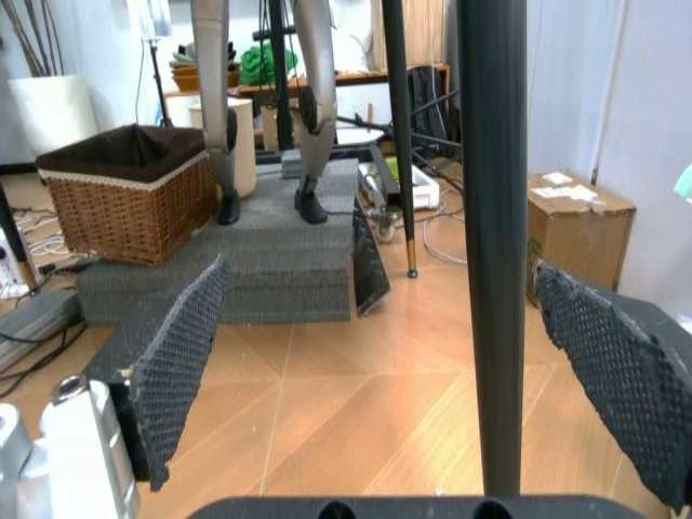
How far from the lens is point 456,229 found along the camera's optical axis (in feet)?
4.26

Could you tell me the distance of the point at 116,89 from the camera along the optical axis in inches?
96.11

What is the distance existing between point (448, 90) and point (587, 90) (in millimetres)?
1270

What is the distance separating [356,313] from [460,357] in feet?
0.92

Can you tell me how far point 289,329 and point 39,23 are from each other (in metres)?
2.58

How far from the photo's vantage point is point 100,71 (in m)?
2.41

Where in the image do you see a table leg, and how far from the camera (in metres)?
(491, 238), 0.268 metres

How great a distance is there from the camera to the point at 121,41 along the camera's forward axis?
7.691ft

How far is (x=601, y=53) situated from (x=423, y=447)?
35.08 inches

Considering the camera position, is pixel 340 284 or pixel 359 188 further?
pixel 359 188

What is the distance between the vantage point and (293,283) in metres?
0.90

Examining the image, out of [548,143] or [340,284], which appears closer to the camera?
[340,284]

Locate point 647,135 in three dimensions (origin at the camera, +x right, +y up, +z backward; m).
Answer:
(0.682, 0.204, -0.779)

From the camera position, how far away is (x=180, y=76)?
6.887 ft

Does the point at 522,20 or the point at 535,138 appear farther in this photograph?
the point at 535,138

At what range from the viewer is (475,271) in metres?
0.28

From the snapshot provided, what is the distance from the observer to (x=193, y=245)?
1048 millimetres

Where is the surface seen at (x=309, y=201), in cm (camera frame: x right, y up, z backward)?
(-11.5, 14.0, -117.1)
